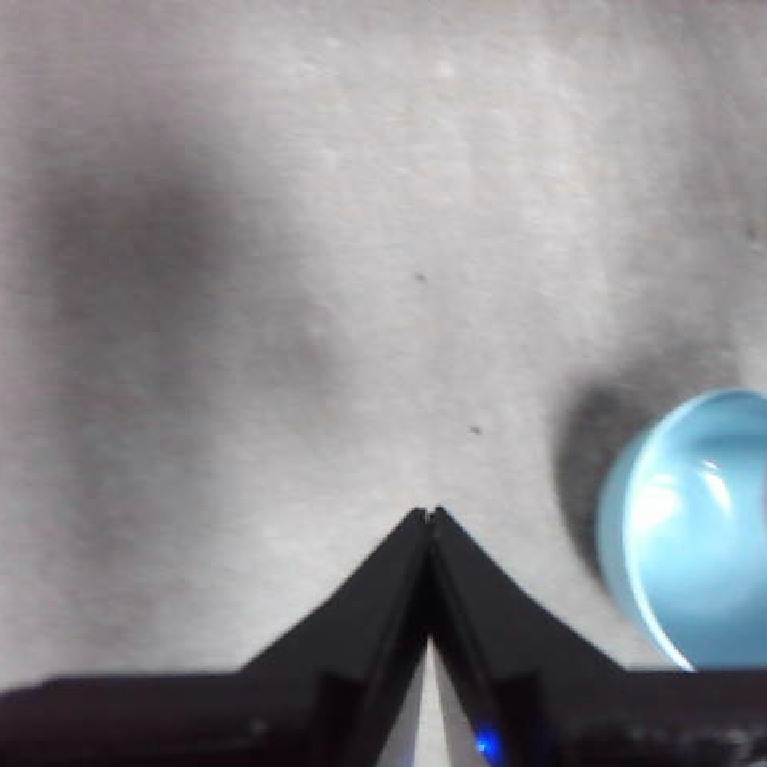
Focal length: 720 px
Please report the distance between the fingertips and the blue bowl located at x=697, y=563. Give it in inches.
About 9.8in
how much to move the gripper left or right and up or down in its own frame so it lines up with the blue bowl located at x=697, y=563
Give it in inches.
5.0in right / 4.9in down
